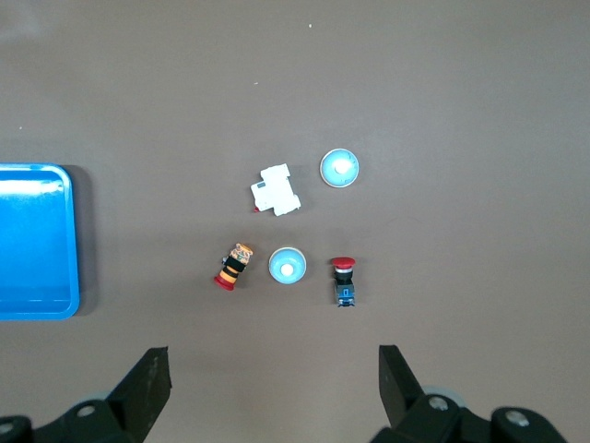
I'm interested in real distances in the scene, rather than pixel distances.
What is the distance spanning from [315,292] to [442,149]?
1.072 ft

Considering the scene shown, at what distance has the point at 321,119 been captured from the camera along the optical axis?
0.595 metres

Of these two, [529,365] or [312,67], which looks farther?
[529,365]

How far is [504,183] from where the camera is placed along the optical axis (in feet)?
1.983

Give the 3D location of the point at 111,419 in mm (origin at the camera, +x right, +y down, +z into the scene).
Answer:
(-53, 56, 100)

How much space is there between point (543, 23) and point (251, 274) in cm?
63.7

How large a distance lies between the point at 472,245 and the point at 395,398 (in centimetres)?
56.4

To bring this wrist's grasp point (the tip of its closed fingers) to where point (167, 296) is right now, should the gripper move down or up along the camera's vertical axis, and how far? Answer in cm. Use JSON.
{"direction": "down", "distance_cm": 7.1}

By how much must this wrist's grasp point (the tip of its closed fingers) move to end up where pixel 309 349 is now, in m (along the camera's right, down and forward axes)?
(0.033, 0.167, 0.475)

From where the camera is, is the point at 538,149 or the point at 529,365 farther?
the point at 529,365

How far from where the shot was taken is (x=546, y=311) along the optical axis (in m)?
0.629

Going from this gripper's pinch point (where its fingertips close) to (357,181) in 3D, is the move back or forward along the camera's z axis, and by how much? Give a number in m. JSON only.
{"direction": "forward", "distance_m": 0.442}

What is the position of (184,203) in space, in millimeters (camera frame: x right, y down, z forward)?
(-192, -33, 611)

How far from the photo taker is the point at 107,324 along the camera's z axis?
0.634 metres

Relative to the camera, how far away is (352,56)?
1.915 feet

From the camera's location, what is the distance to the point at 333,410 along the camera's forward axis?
651 millimetres

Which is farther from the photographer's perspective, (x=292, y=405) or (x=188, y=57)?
(x=292, y=405)

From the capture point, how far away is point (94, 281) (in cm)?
62.5

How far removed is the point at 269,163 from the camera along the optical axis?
60.3 centimetres

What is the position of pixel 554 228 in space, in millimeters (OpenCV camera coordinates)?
(446, 10, 612)

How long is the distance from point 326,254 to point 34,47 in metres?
0.595

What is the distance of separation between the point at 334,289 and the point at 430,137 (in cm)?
30.6

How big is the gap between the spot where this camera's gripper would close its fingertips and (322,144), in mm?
479

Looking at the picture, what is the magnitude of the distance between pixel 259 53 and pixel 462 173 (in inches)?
15.49

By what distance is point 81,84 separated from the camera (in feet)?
1.935
